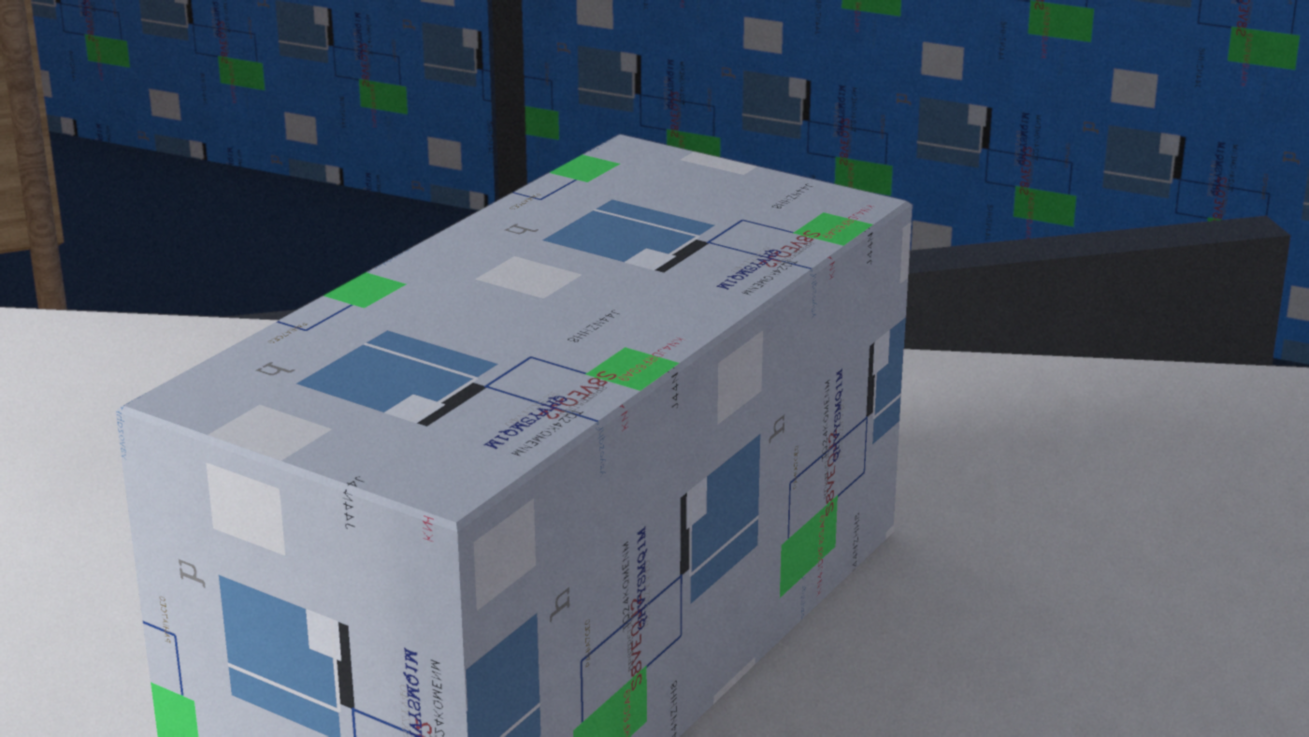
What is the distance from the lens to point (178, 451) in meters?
0.312

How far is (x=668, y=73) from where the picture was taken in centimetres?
342.5

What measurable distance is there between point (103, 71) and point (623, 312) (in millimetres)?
3746

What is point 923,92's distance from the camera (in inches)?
128.13

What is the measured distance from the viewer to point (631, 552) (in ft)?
1.077

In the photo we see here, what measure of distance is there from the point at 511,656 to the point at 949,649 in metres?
0.106

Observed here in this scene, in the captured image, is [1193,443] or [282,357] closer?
[282,357]

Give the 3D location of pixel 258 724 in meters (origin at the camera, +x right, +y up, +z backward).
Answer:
(-0.060, -0.054, -0.327)

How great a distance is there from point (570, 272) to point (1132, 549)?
0.128m

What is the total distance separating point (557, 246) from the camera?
36.7 cm

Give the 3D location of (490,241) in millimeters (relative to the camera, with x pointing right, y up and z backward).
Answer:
(-28, 22, -369)

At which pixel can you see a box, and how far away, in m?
(530, 463), 0.301 m

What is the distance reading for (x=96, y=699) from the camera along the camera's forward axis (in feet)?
1.211

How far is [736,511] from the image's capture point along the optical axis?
35.5cm

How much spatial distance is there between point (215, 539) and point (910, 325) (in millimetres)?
528

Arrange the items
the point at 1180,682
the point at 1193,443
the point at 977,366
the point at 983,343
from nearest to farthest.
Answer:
the point at 1180,682 → the point at 1193,443 → the point at 977,366 → the point at 983,343

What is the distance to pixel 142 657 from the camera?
0.380 meters

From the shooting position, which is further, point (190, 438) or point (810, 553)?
point (810, 553)
